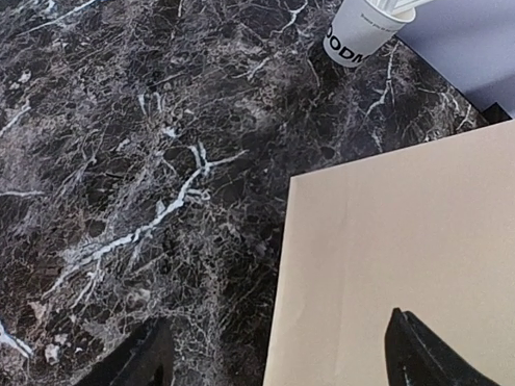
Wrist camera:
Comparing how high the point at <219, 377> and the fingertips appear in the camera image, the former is lower.
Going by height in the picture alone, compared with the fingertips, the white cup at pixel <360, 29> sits higher.
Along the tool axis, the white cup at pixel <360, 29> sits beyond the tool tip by 36.3 centimeters.
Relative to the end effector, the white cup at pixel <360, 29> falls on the right.
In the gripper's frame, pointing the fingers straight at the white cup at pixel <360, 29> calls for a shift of 10.1 centimeters to the right and 5.1 centimeters up.
